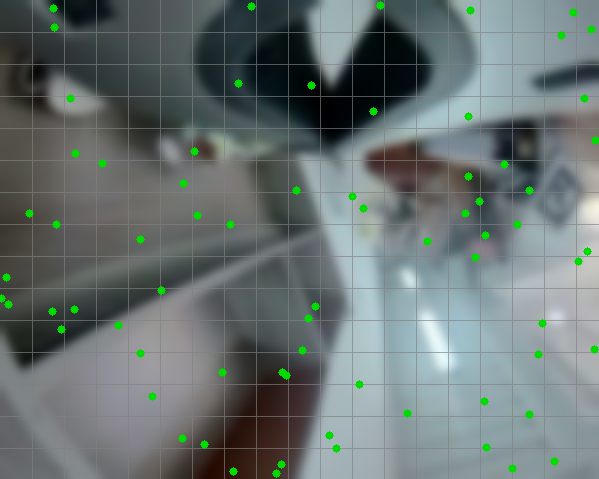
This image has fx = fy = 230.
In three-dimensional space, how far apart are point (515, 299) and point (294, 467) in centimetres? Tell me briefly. Somewhere around 379.2 cm.
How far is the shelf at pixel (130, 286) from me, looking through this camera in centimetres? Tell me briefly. Close to 23.0 cm.
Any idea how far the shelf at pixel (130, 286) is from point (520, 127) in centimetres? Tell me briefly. They're about 42.7 cm apart.
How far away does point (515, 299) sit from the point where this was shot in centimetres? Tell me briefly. 236.2 cm from the camera.
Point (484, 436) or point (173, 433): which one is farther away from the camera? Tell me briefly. Point (484, 436), I'd say.
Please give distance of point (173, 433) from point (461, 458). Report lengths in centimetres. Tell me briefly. They're about 203.8 cm apart.
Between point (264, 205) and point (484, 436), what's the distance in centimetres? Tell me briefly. Close to 220.6 cm.
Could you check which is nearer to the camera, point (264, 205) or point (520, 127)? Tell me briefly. That's point (520, 127).
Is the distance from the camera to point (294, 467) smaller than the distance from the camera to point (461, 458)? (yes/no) yes
